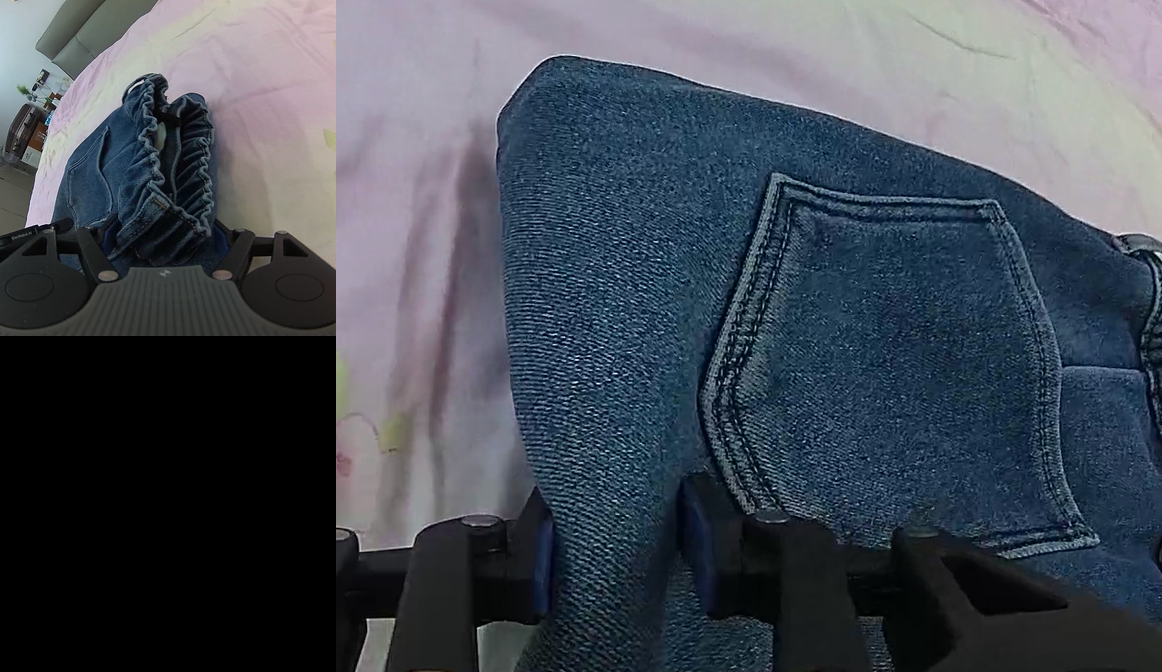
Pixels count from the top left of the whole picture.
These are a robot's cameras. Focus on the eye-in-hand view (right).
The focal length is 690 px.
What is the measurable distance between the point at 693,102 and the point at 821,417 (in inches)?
3.86

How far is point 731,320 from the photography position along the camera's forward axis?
172 millimetres

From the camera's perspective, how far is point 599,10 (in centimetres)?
29.4

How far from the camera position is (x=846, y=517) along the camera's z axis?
0.554 ft

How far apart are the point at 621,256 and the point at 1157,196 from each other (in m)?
0.623

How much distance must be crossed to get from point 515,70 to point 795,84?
15.1cm

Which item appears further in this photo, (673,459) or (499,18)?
(499,18)

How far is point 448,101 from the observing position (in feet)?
0.723

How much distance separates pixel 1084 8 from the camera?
0.728 meters

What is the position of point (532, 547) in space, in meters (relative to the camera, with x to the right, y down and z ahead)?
(-0.033, 0.034, 0.100)

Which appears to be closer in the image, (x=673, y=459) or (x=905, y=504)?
(x=673, y=459)

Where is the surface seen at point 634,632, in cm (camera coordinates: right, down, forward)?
(-2.1, 5.9, 12.5)

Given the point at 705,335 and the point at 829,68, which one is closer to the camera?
the point at 705,335

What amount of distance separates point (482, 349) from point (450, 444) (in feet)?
0.102

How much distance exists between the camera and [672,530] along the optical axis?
0.457 feet

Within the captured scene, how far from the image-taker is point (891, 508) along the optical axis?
0.582ft

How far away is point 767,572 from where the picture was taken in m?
0.100
